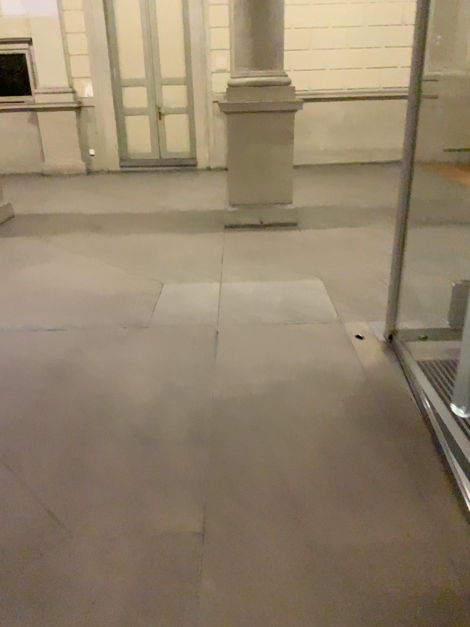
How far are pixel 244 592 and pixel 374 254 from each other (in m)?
3.74

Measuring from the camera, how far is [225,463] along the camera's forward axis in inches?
88.0

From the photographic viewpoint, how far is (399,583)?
1.67m

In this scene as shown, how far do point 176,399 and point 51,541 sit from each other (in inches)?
39.5

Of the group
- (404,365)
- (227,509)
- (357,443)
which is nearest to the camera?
(227,509)

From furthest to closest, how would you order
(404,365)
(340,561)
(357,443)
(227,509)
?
(404,365) > (357,443) > (227,509) > (340,561)

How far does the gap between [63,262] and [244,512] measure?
141 inches

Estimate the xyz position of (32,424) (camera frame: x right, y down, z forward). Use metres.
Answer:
(-0.98, 0.57, 2.54)

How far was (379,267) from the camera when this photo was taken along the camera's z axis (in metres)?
4.59

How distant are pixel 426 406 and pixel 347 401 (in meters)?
0.38

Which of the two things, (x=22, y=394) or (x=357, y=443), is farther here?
(x=22, y=394)

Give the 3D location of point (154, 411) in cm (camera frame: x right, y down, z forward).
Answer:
(-40, 53, 262)

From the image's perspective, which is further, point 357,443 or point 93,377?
point 93,377

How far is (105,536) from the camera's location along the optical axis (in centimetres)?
187

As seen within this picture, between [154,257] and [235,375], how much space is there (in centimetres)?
232

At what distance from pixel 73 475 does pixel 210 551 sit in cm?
71

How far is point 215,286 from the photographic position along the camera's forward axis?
4.21 m

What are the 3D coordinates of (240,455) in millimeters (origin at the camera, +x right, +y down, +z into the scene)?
(26, 651, 2279)

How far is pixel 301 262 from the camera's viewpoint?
472 cm

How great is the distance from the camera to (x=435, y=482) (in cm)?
209

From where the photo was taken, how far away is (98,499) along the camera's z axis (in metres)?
2.04

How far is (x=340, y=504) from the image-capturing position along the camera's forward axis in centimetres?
199
